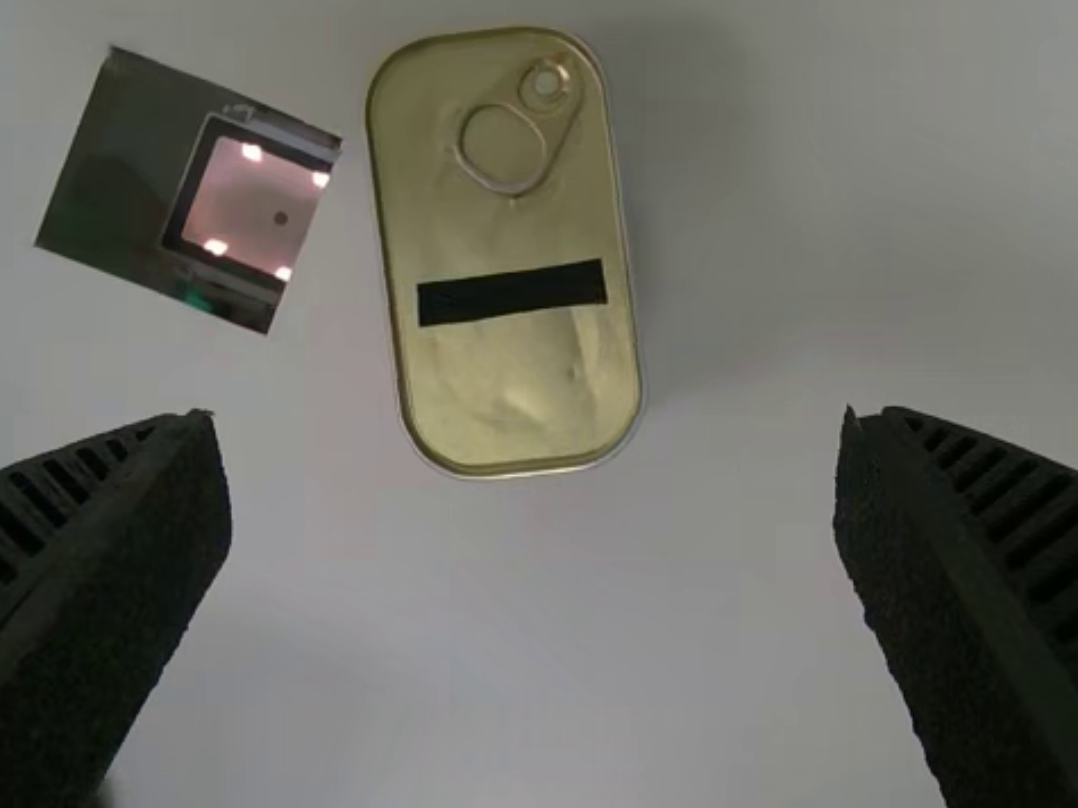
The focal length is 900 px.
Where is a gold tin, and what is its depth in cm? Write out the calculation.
Location: (495, 184)
Edges: (476, 31), (532, 473)
Size in the image = √((532 − 476)² + (473 − 31)²) = 446 px
Real size ≈ 9.9 cm
Depth = focal length × real size ÷ size in the image = 900 × 9.9 ÷ 446 = 20.0 cm
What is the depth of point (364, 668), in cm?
25.1
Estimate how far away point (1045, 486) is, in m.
0.09
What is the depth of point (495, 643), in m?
0.25
